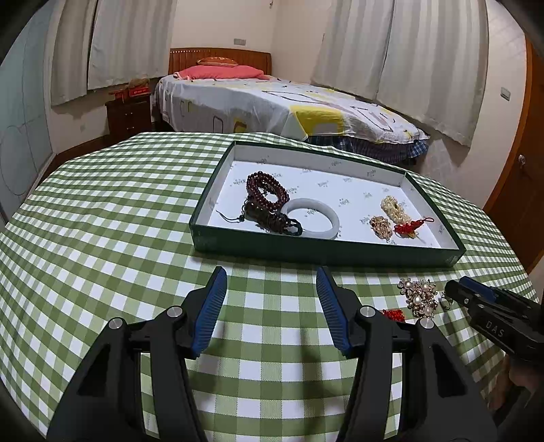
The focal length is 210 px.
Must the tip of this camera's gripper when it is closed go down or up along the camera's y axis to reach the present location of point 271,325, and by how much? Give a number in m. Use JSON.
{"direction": "down", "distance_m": 0.046}

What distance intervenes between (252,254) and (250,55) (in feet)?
9.487

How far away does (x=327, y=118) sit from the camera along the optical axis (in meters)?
0.569

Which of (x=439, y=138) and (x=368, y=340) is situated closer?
(x=368, y=340)

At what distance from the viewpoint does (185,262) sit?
0.582ft

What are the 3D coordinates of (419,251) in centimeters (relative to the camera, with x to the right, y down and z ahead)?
(15.5, 3.4, 18.1)

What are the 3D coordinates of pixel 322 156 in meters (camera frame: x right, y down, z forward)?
(0.084, -0.107, 0.338)

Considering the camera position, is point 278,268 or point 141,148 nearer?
point 278,268

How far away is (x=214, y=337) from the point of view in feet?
0.428

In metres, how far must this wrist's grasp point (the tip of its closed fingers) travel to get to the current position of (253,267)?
0.058

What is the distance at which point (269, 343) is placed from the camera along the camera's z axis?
133 mm

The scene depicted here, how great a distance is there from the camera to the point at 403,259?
0.621ft

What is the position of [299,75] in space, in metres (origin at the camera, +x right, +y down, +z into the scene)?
(0.326, -1.739, 2.091)

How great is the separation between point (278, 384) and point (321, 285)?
3.09 inches

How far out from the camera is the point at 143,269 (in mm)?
163

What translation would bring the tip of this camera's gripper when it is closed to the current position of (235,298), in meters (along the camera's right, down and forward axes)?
(-0.030, 0.029, 0.029)

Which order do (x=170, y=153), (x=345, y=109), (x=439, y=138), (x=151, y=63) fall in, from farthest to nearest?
(x=151, y=63)
(x=439, y=138)
(x=345, y=109)
(x=170, y=153)

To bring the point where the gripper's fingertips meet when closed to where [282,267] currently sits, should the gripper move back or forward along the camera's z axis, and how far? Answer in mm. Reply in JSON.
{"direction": "forward", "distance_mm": 59}

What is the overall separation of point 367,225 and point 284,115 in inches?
15.46

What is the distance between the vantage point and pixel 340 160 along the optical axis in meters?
0.342

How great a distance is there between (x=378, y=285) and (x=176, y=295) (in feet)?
0.612

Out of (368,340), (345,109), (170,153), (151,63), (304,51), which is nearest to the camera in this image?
(368,340)

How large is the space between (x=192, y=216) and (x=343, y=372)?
0.581ft

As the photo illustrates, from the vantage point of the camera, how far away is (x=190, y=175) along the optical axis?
297 mm

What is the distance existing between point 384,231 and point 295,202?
119mm

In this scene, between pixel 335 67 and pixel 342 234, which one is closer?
pixel 342 234

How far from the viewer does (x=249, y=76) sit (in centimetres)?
178.7
